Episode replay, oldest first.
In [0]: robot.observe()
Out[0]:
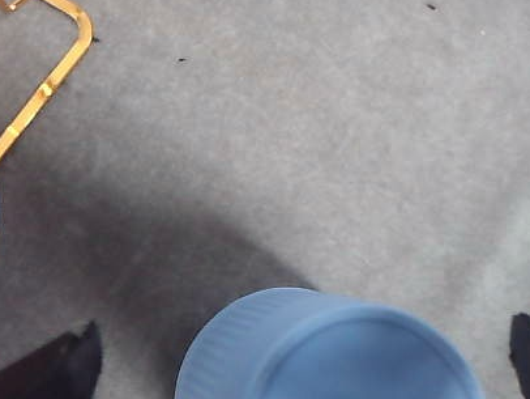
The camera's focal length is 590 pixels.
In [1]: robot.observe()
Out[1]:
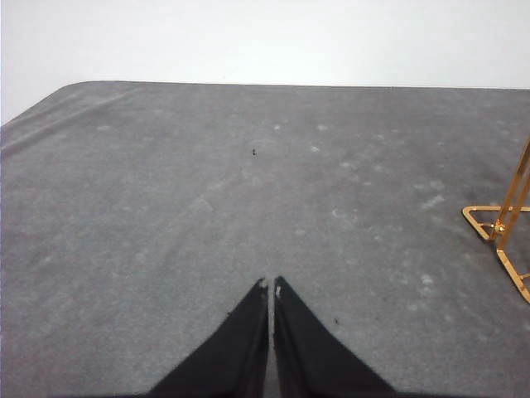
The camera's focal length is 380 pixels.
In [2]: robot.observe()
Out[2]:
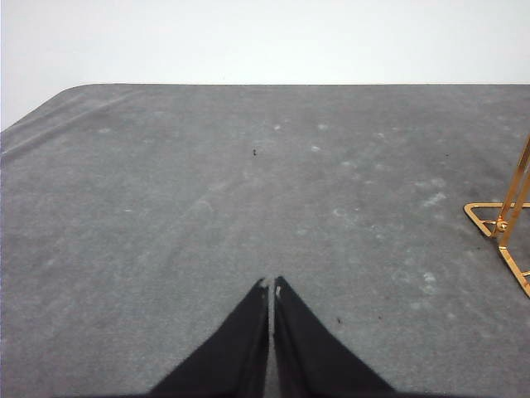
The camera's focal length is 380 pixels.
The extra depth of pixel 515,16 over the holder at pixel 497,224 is 337 millimeters.
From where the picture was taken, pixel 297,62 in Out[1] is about 695 millimeters away.
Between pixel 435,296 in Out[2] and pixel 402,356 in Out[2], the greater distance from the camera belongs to pixel 435,296 in Out[2].
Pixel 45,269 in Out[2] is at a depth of 301 millimeters.
